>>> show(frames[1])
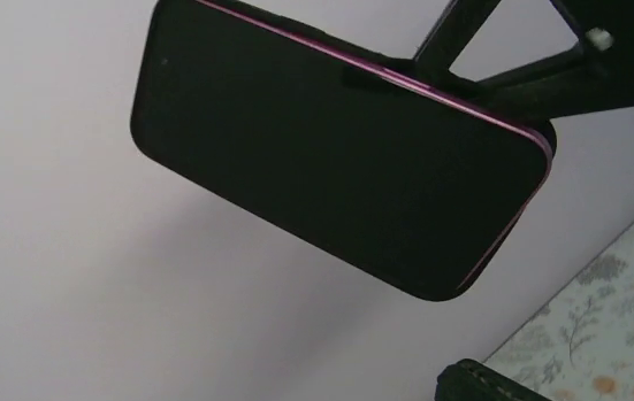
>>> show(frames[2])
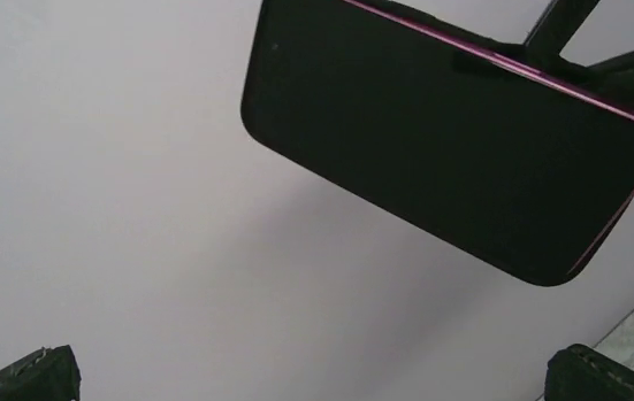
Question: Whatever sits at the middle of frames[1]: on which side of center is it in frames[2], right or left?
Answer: right

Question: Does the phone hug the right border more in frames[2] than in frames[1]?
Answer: yes

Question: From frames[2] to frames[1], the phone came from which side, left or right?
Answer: right

